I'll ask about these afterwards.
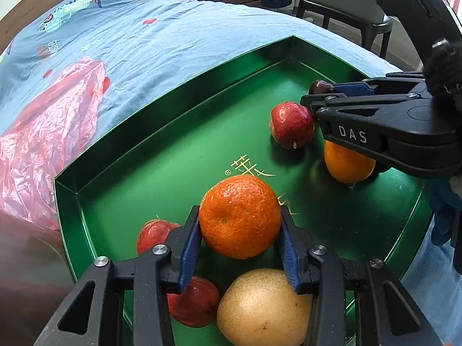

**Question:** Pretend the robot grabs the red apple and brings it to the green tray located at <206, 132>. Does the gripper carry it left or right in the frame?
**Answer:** left

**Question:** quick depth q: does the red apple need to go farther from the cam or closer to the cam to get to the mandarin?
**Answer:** closer

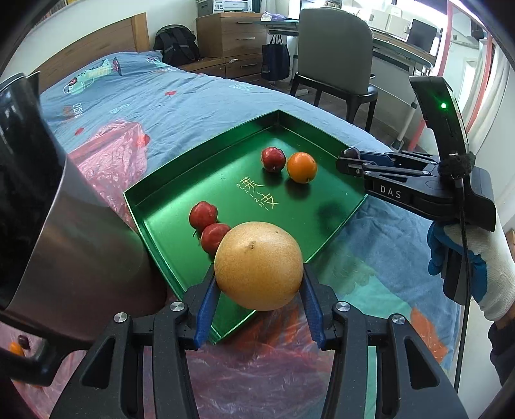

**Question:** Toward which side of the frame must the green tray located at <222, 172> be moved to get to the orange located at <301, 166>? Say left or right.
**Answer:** right

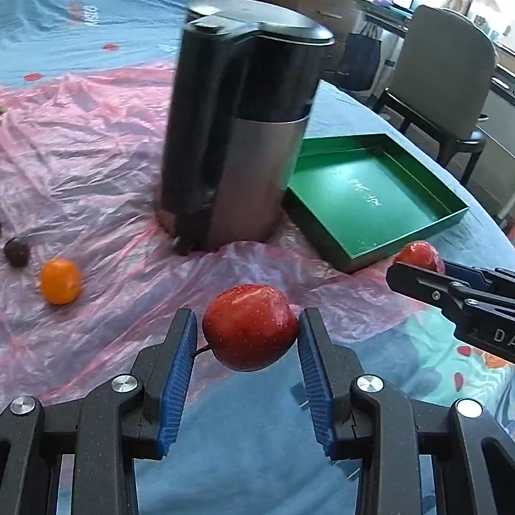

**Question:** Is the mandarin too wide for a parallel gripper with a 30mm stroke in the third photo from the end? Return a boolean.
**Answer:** True

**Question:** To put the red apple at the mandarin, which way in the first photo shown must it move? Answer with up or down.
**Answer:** down

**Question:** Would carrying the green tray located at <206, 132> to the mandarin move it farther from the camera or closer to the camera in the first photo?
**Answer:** closer

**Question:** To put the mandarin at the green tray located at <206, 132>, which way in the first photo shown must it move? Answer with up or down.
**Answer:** up

